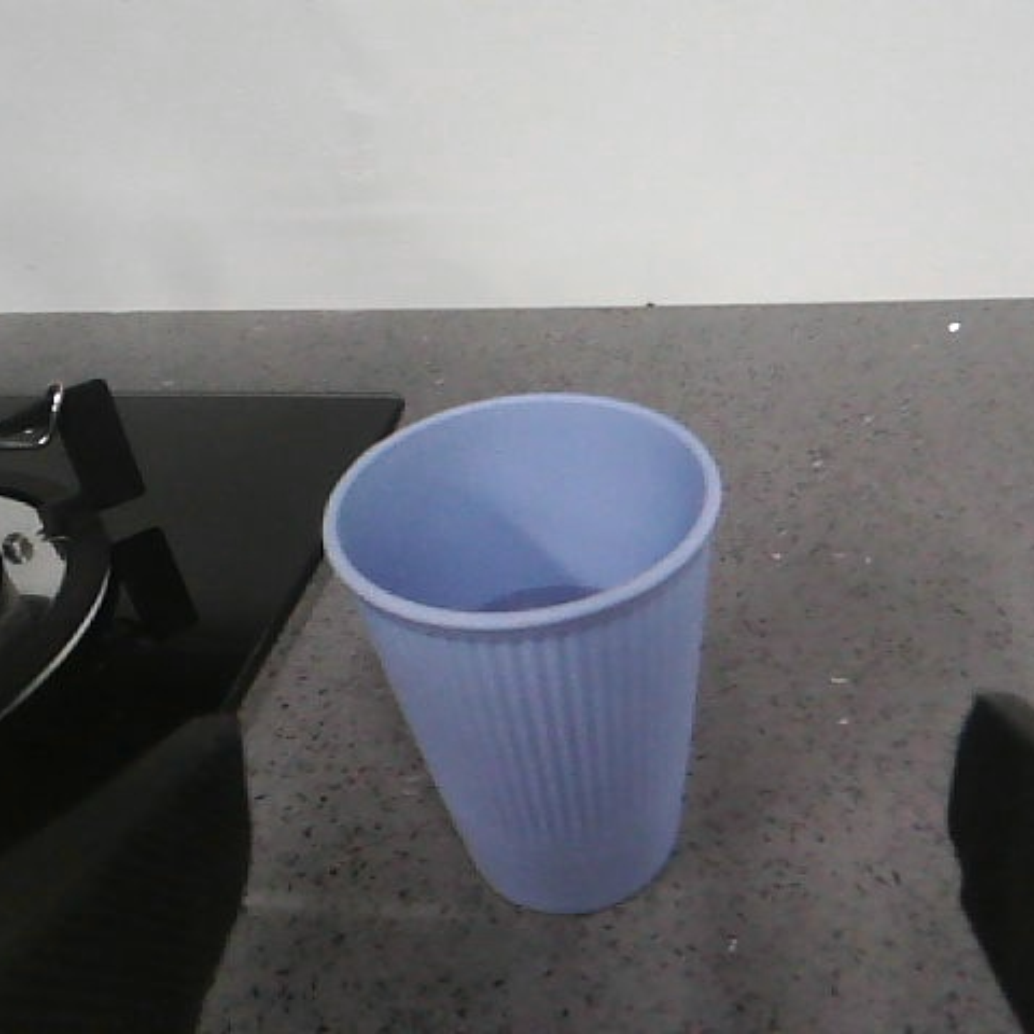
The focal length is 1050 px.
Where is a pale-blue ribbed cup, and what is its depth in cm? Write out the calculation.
Pixel: (520, 539)
Opposite edges: (478, 868), (536, 395)
Size in the image = sqrt((536 - 478)^2 + (868 - 395)^2) = 477 px
True size ≈ 11.7 cm
Distance from the camera = focal length * true size / size in the image = 1050 * 11.7 / 477 = 25.8 cm
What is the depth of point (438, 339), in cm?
53.1
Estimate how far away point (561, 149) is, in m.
0.518
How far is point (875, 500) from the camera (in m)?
0.397
